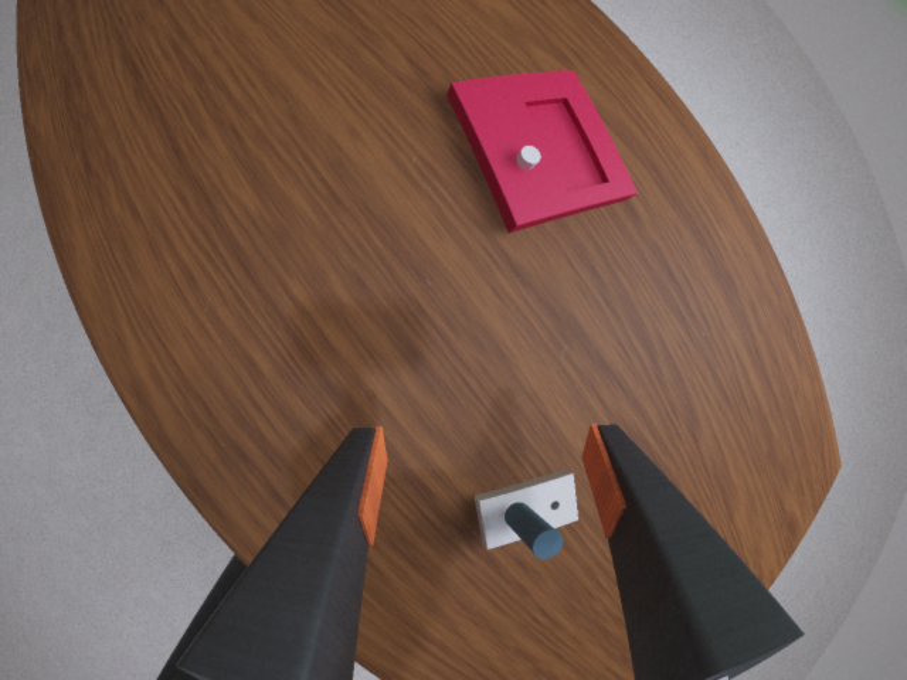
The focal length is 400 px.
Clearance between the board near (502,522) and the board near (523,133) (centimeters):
15.6
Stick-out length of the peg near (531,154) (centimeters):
0.9
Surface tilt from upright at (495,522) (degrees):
90
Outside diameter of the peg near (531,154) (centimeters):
1.3
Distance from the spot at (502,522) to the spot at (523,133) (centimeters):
24.5
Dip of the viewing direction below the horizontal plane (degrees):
78
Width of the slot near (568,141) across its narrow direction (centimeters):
3.7
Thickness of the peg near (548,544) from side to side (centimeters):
1.7
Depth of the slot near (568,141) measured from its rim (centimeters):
0.7
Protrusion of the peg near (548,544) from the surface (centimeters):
4.5
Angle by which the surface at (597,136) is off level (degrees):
1
